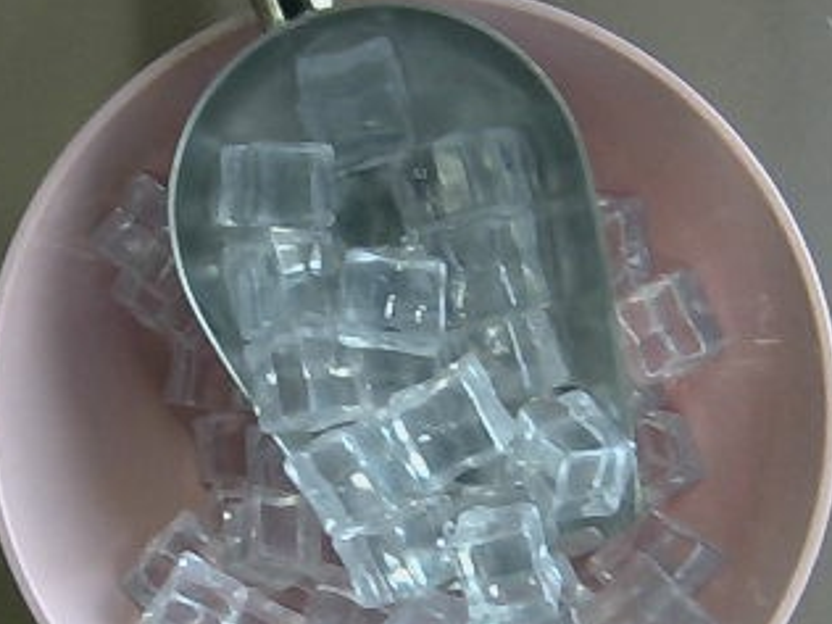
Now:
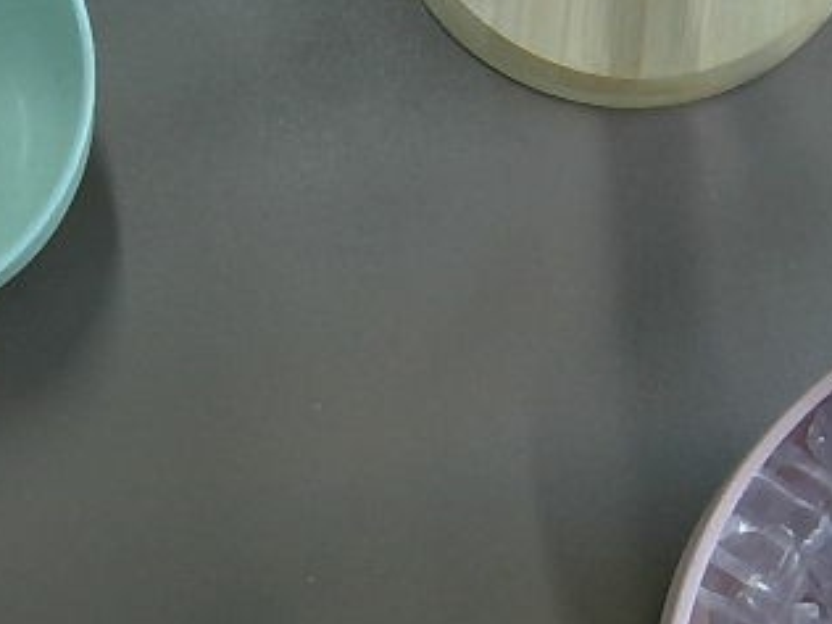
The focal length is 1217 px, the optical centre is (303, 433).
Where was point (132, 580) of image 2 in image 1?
out of view
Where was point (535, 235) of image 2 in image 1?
[66, 10]
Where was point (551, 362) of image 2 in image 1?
[74, 127]
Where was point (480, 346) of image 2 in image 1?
[9, 111]
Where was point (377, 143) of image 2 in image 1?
out of view
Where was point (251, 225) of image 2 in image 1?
out of view
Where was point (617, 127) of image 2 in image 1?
out of view
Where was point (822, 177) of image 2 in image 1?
out of view
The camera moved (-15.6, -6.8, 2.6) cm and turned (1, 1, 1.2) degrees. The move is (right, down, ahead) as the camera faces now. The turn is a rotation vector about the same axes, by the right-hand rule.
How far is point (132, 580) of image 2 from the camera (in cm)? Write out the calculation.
In image 1: out of view, so can't triangulate
Estimated depth ≈ 36.1 cm
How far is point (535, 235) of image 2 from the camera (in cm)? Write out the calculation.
In image 1: (66, 10)
Lens distortion: small
Without the rotation = (66, 10) rotated by (-1, -1, -1.2) degrees = (37, 37)
Parallax in x = 37 − 535 = -498 px
Pixels from centre = 37 − 303 = -266 px
Depth = (focal length × move right − pixels from centre × move ahead) / parallax = (1217 × (-15.6) − (-266) × 2.6) / (-498) = (-18985.2 − (-691.6)) / (-498) = -18293.6 / (-498) = 36.7 cm
